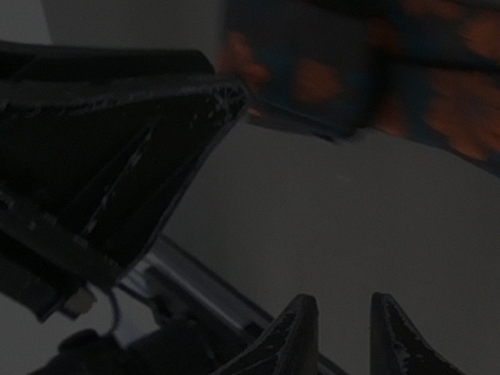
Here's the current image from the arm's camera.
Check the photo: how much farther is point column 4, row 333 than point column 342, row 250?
467 millimetres
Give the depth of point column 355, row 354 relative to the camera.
387 millimetres
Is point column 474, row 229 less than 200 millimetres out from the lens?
no
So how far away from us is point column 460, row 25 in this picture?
230 millimetres
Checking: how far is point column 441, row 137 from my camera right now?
247 millimetres
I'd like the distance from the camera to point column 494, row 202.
254 millimetres
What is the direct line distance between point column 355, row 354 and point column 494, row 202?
169 millimetres
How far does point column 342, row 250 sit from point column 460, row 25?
163 millimetres
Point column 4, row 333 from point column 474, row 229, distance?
702 millimetres
